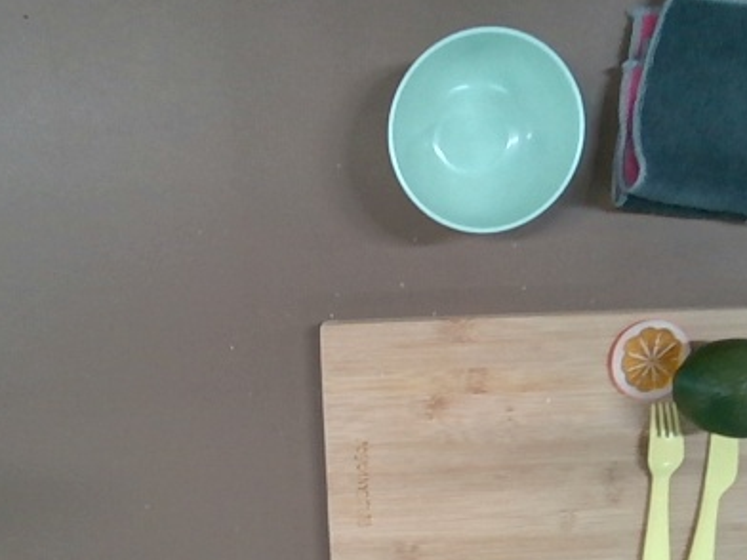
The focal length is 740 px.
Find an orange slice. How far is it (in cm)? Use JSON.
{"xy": [650, 349], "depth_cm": 51.7}
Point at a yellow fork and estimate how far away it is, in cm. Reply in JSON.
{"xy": [667, 448], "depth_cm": 53.0}
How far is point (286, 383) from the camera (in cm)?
54.1
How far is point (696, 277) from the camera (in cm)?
52.3
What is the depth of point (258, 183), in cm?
50.6
